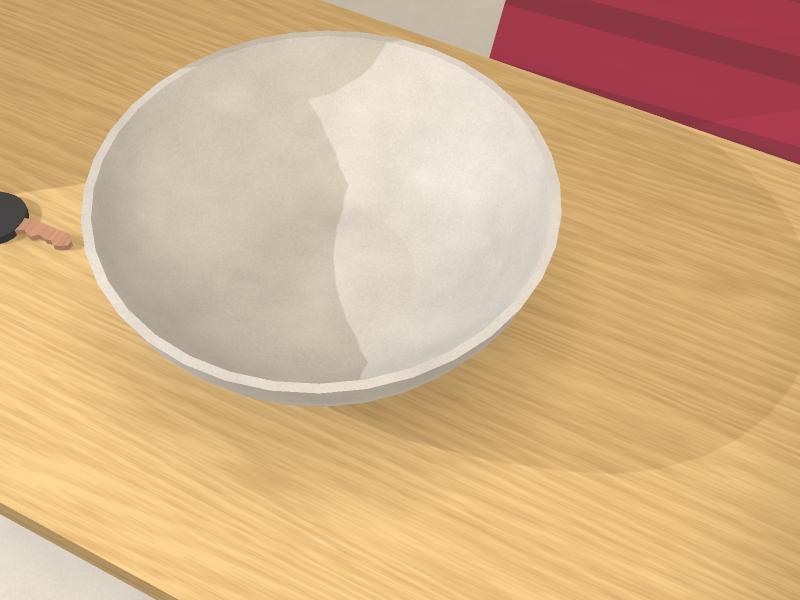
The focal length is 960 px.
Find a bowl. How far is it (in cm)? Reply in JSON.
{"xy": [321, 216], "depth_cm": 35.2}
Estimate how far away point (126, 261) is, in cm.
30.6
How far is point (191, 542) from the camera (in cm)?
28.4
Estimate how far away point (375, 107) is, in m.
0.35
